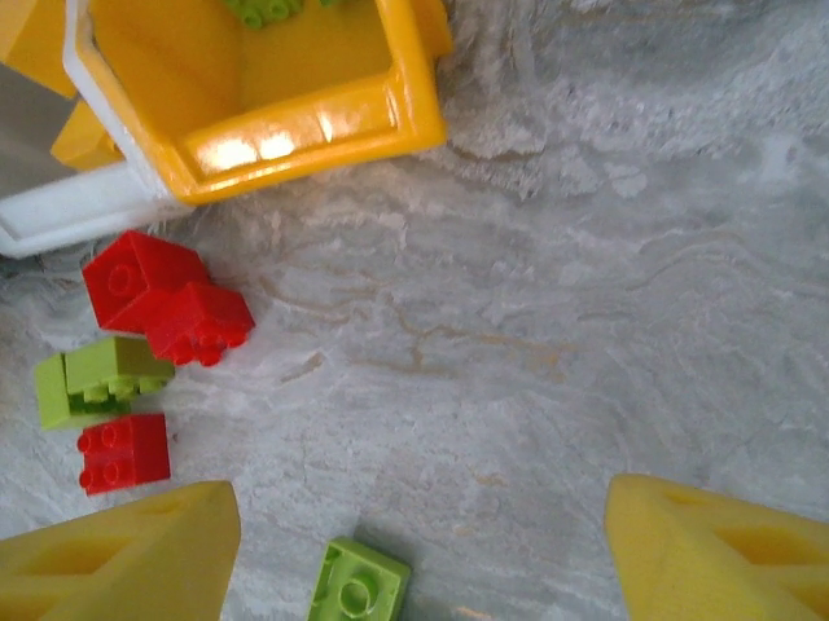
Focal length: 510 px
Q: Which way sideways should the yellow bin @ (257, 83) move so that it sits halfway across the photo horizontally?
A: right
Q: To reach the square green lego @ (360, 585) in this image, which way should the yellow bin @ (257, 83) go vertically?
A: down
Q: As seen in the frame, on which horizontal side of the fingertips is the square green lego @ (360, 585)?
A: left
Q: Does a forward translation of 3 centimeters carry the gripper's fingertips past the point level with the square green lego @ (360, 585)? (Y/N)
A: N
